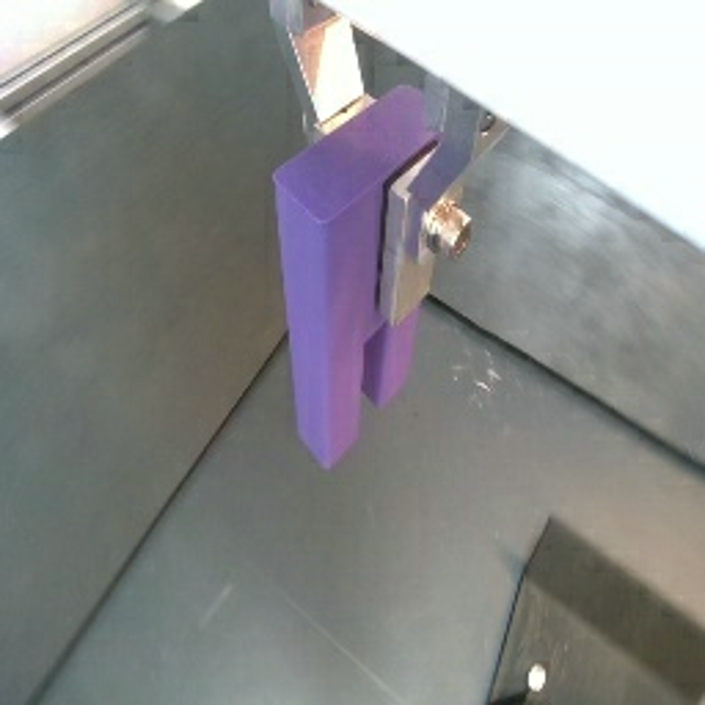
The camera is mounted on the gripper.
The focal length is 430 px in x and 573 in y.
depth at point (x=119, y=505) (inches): 12.2
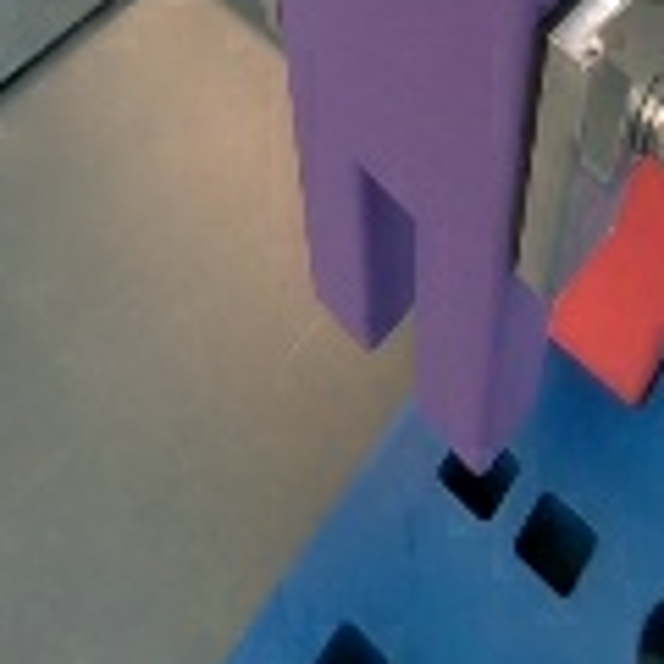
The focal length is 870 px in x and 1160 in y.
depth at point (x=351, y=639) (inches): 11.7
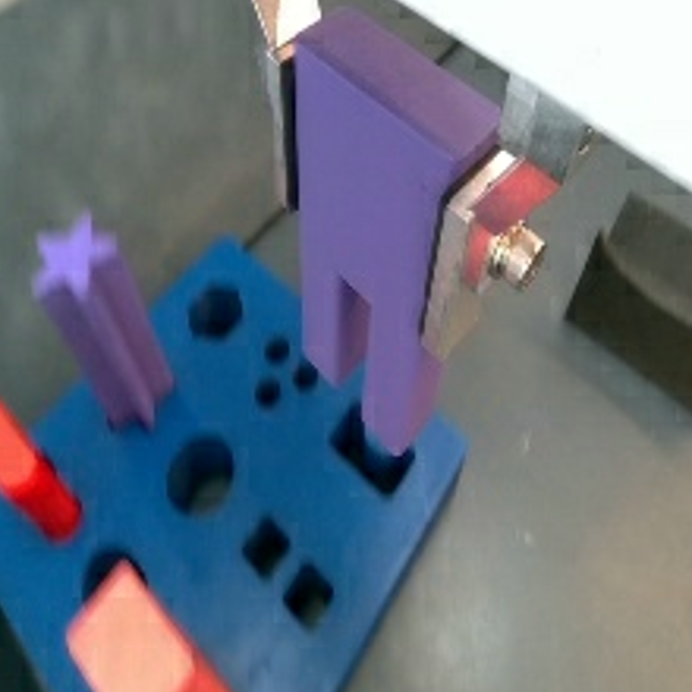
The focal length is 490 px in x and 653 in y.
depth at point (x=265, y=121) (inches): 18.2
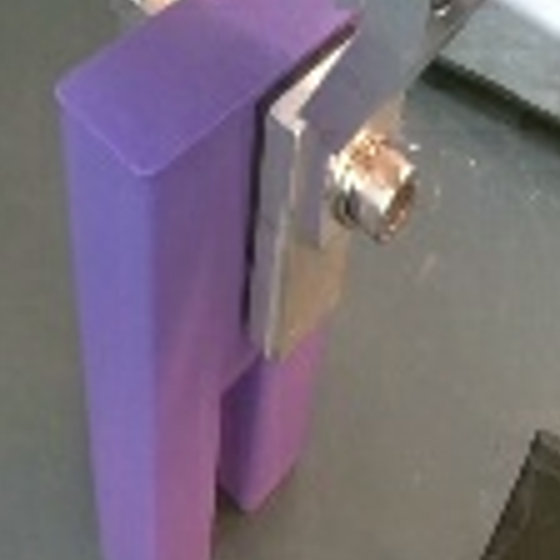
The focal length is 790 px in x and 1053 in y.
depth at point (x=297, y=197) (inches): 5.2
